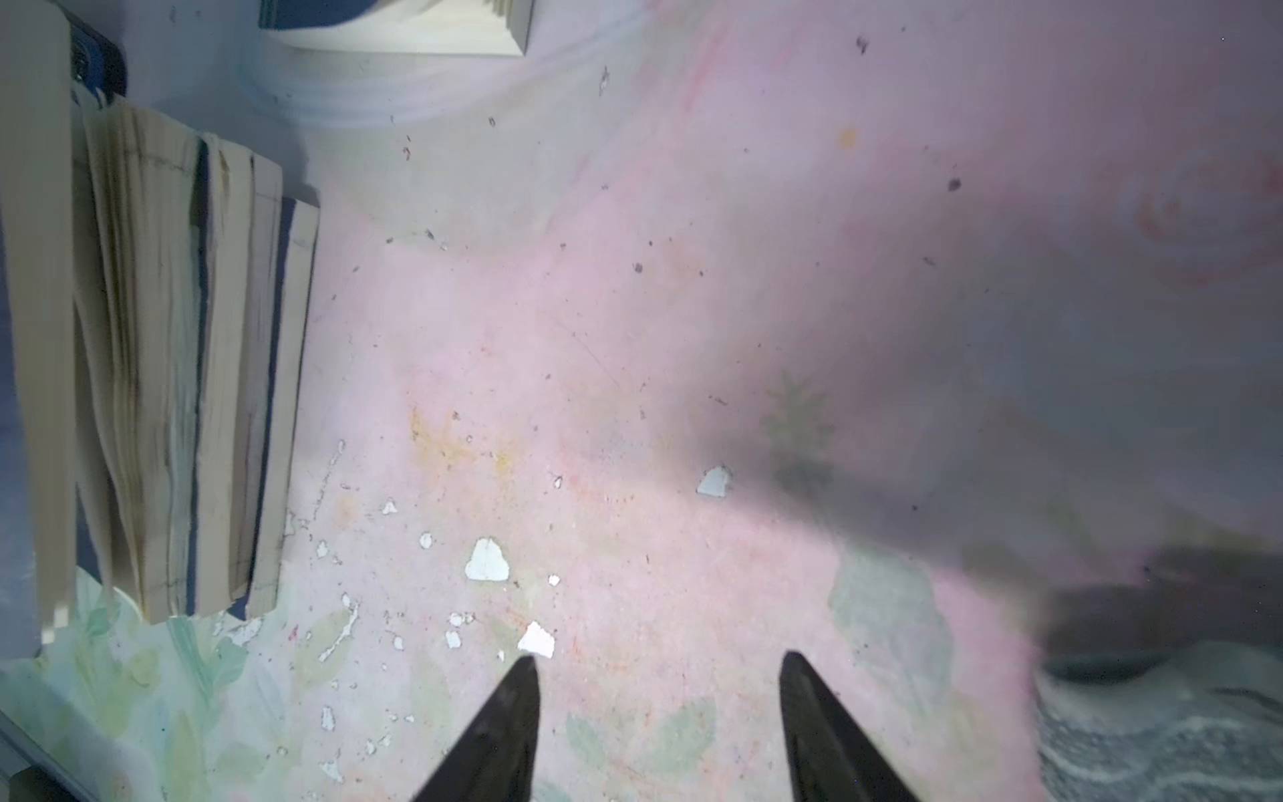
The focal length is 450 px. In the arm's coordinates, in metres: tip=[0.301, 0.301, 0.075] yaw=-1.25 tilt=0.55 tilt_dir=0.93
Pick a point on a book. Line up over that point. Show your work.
Book: pixel (363, 26)
Spot straight below the gripper: (715, 566)
Offset right in the image ≈ -0.137 m
Offset up in the image ≈ 0.188 m
Image right, in the arm's axes = (cos(yaw), sin(yaw)) = (cos(-1.25), sin(-1.25)) = (0.315, -0.949)
Image up, in the arm's axes = (-sin(yaw), cos(yaw)) = (0.949, 0.315)
Move = offset right × image right + offset up × image up = -0.137 × (0.315, -0.949) + 0.188 × (0.949, 0.315) = (0.135, 0.189) m
Target = tip + move = (0.301, 0.301) + (0.135, 0.189) = (0.436, 0.490) m
Length of the move = √(0.135² + 0.189²) = 0.232 m
Lined up before the move (within 0.02 m)? 0.232 ≥ 0.02, so no
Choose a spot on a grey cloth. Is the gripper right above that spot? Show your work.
Grey cloth: pixel (1165, 728)
Spot straight below the gripper: (715, 566)
Offset right in the image ≈ 0.117 m
Offset up in the image ≈ -0.026 m
Image right, in the arm's axes = (cos(yaw), sin(yaw)) = (cos(-1.25), sin(-1.25)) = (0.315, -0.949)
Image up, in the arm's axes = (-sin(yaw), cos(yaw)) = (0.949, 0.315)
Move = offset right × image right + offset up × image up = 0.117 × (0.315, -0.949) + (-0.026) × (0.949, 0.315) = (0.012, -0.119) m
Target = tip + move = (0.301, 0.301) + (0.012, -0.119) = (0.313, 0.182) m
Length of the move = √(0.012² + (-0.119)²) = 0.120 m
Lined up (within 0.02 m)? 0.120 ≥ 0.02, so no
